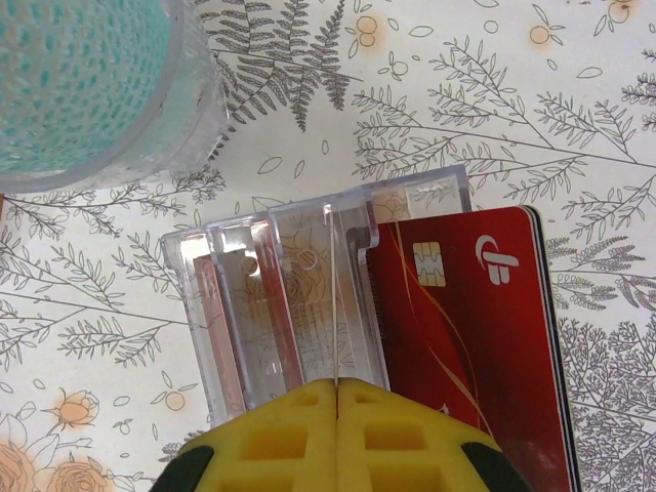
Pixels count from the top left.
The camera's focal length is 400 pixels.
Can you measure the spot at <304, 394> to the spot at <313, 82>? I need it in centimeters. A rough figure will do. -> 14 centimeters
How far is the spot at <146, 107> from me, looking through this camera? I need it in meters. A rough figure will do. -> 0.10 meters
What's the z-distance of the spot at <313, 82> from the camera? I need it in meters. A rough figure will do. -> 0.18 meters
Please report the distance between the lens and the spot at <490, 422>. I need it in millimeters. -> 92 millimeters
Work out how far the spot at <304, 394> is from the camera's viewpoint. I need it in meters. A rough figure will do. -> 0.08 meters
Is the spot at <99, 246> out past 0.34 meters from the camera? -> No
